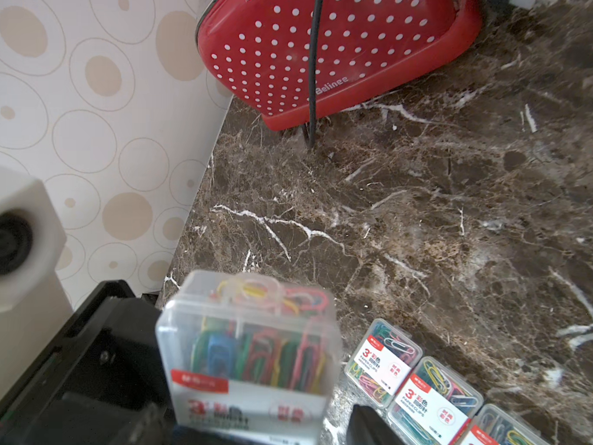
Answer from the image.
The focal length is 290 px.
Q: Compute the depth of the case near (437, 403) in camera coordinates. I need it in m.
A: 0.253 m
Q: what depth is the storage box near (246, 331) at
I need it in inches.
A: 3.2 in
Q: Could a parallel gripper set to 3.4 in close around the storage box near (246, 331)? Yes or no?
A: yes
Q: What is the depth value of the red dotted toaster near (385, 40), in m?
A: 0.285 m
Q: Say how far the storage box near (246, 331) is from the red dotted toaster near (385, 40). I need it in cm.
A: 32.5 cm
